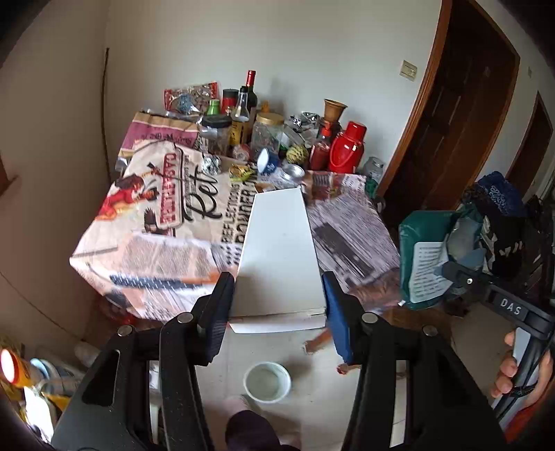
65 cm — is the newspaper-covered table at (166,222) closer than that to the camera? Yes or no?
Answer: Yes
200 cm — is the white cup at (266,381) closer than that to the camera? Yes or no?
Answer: Yes
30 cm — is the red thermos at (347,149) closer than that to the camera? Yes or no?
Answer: No
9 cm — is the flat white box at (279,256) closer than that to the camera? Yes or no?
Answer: No
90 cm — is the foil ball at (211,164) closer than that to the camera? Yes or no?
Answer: Yes
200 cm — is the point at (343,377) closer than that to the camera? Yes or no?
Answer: Yes
